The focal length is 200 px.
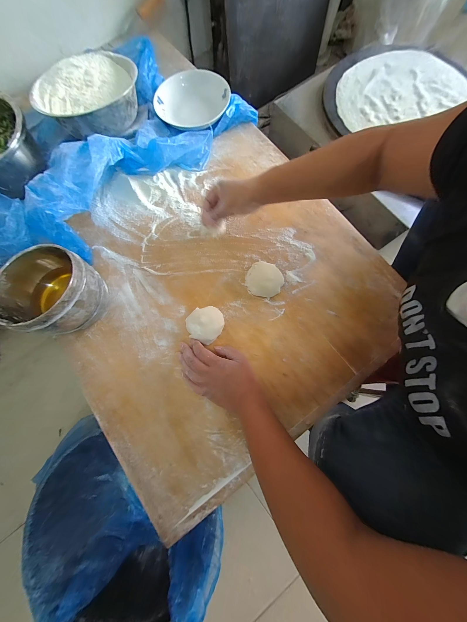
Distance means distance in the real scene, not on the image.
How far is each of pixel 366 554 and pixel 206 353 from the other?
0.289 m

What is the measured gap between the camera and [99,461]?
51.7cm

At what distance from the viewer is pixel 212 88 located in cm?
54.0

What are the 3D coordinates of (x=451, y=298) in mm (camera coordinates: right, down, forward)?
(207, -12, 192)

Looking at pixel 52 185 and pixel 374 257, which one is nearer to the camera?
pixel 52 185

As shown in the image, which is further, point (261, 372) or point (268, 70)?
point (268, 70)

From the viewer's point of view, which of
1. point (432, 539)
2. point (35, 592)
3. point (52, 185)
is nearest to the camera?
point (432, 539)

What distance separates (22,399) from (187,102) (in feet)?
3.435

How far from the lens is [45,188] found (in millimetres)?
379

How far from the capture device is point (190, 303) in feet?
1.438

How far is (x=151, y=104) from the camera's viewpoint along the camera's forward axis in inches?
21.06

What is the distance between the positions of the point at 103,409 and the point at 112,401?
21 mm

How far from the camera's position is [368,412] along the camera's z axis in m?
0.303

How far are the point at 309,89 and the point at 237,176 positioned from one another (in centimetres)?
54.5

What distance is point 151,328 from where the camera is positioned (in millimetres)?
427

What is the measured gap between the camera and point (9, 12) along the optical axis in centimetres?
51.4

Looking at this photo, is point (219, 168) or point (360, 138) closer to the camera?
point (360, 138)

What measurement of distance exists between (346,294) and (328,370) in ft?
0.555

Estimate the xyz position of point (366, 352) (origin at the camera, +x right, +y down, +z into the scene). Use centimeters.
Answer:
(27.2, 8.5, 41.4)

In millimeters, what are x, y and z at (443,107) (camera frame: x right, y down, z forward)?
(682, -662, 658)

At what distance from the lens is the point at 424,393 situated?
0.223m

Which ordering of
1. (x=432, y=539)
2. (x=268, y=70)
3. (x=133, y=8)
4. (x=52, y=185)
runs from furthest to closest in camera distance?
(x=268, y=70)
(x=133, y=8)
(x=52, y=185)
(x=432, y=539)

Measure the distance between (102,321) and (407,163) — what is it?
1.954 feet
